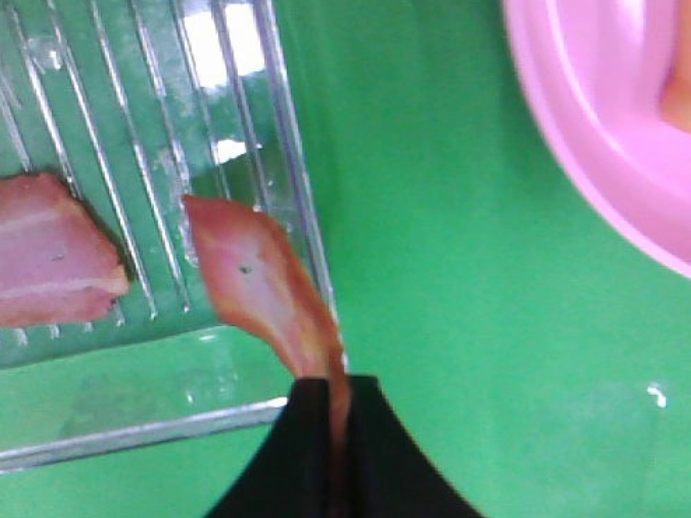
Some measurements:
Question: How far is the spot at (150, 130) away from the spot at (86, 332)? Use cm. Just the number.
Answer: 7.2

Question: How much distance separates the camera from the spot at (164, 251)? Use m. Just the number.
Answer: 0.215

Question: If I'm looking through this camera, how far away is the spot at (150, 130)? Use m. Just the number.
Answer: 0.201

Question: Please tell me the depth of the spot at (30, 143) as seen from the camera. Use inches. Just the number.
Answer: 7.9

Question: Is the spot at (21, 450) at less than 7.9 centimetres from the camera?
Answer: Nope.

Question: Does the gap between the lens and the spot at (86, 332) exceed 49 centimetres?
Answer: Nope.

